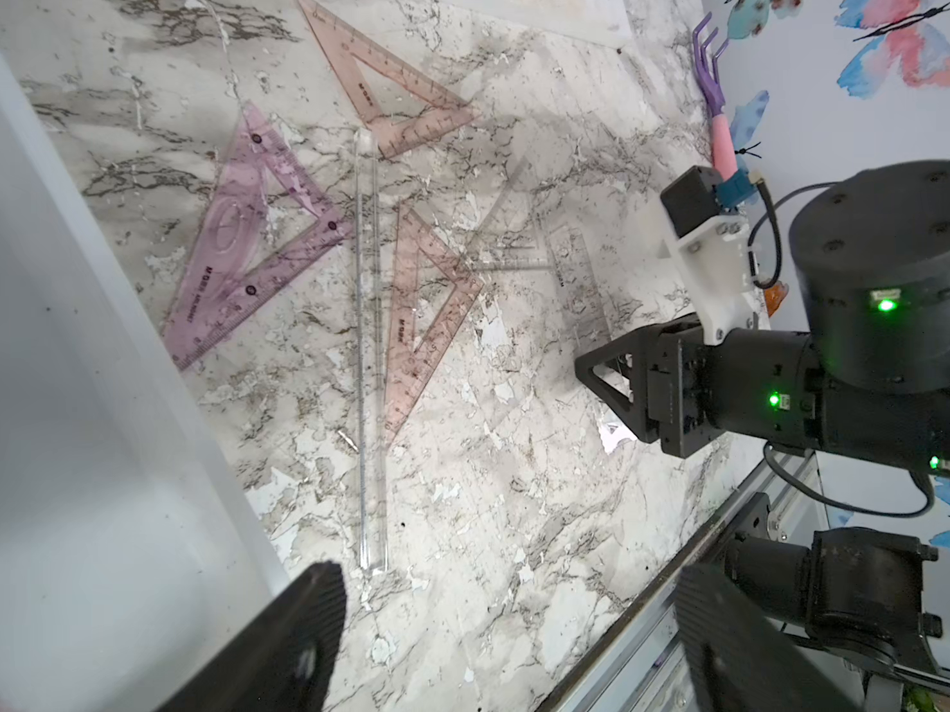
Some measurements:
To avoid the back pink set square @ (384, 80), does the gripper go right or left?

right

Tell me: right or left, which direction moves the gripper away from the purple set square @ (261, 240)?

right

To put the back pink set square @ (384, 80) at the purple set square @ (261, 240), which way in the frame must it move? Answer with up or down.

down

